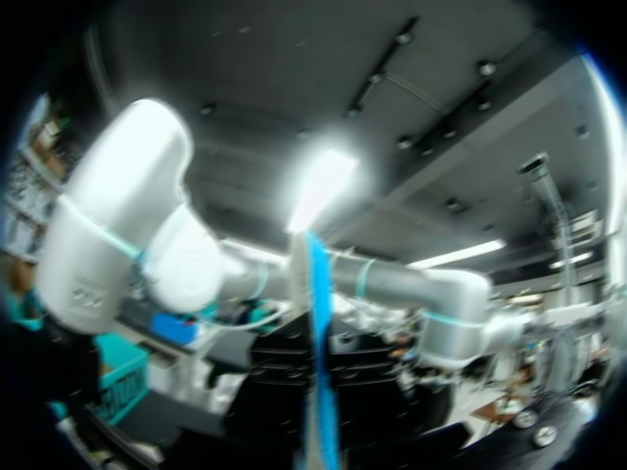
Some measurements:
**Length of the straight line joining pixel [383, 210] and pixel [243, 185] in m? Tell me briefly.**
roughly 2.01 m

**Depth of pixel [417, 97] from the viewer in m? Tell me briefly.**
Around 1.23 m.

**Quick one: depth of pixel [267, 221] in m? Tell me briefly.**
I'd say 3.85 m.

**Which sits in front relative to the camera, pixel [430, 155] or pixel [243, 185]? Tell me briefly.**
Pixel [430, 155] is closer to the camera.

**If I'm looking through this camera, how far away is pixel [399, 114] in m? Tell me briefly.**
Somewhere near 1.45 m.

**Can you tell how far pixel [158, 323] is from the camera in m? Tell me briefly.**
The depth is 1.05 m.

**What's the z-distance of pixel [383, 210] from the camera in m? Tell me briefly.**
Approximately 2.51 m.

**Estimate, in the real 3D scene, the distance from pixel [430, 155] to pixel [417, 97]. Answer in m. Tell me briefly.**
Roughly 0.54 m in a straight line.

